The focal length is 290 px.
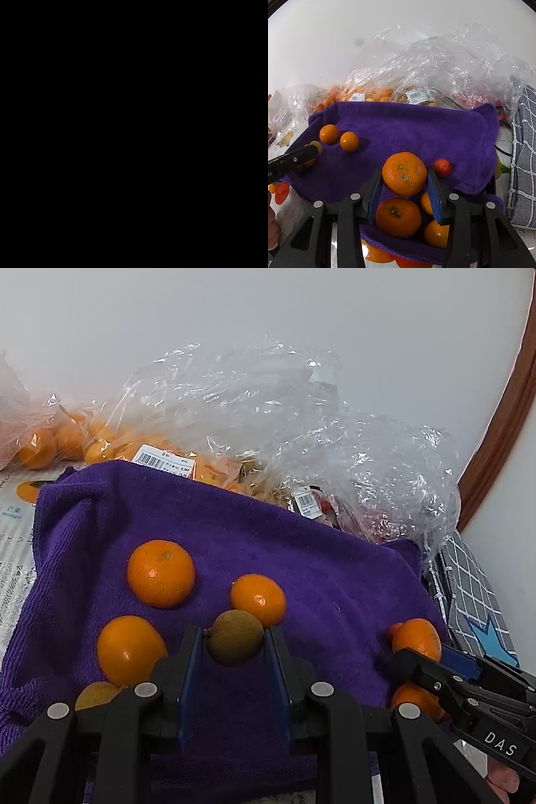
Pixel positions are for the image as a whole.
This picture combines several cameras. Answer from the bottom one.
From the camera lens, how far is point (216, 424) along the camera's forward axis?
299mm

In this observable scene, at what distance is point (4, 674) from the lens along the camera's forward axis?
0.06m

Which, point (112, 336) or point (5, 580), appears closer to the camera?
point (5, 580)

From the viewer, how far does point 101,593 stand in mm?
145

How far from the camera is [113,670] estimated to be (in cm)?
9.8

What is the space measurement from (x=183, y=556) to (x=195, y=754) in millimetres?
107

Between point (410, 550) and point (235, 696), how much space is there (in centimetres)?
28.8

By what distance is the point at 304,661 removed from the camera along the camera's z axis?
0.303 feet

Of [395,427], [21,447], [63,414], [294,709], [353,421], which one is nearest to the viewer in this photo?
[294,709]

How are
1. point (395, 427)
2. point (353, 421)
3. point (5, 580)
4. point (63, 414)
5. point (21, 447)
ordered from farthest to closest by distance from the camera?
1. point (353, 421)
2. point (395, 427)
3. point (63, 414)
4. point (21, 447)
5. point (5, 580)

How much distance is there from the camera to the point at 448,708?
122 mm

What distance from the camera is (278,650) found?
9.8 cm

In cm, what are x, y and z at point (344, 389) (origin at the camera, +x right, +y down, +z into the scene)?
(11.7, -21.7, 38.3)

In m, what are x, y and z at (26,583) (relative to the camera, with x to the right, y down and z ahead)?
(-0.138, 0.025, 0.124)

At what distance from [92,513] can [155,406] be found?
0.531 ft

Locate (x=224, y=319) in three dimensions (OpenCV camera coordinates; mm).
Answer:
(-42, -262, 277)

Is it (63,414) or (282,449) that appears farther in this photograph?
(282,449)

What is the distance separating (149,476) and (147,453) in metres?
0.05

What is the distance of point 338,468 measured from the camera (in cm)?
34.9

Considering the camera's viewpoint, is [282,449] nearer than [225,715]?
No

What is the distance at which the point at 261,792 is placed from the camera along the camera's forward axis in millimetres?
85

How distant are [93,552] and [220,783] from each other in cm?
14.2

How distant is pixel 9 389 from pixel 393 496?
0.43 metres
